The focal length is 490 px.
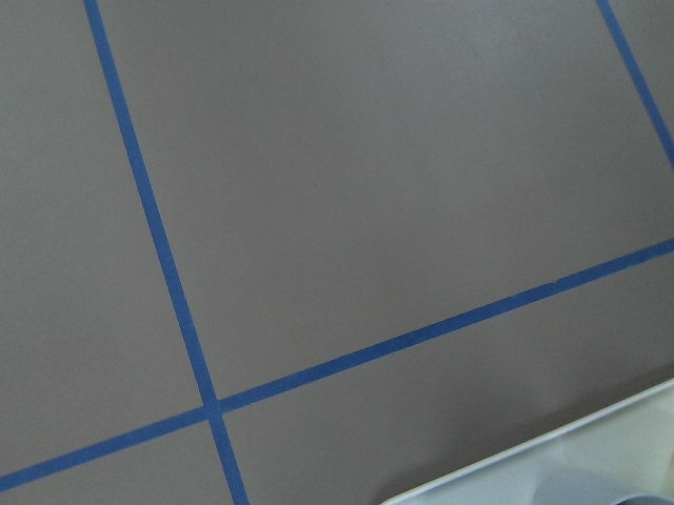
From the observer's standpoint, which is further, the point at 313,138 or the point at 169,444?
the point at 313,138

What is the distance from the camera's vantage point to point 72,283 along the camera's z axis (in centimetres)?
35.3

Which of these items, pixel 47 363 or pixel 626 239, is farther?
pixel 626 239

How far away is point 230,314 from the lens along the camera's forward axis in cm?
35.5

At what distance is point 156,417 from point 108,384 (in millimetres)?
41

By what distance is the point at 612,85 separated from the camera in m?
0.395

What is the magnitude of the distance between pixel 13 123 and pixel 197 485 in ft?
0.984

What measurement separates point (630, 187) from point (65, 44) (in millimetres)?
455

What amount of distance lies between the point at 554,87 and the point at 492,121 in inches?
2.37

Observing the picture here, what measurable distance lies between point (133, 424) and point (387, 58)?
0.333m

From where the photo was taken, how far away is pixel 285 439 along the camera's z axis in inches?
13.52

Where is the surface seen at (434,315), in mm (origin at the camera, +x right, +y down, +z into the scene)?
(71, 44, 361)

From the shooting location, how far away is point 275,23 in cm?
39.1

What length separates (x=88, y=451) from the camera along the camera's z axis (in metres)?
0.336

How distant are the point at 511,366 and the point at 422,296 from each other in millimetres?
82

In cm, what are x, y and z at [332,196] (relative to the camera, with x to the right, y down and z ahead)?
(-0.4, -4.5, 37.1)

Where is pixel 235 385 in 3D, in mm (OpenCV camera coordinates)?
(-73, 93, 348)

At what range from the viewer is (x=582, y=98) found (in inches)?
15.45

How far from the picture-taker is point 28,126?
36.9 centimetres

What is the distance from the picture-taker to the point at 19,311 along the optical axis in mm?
349
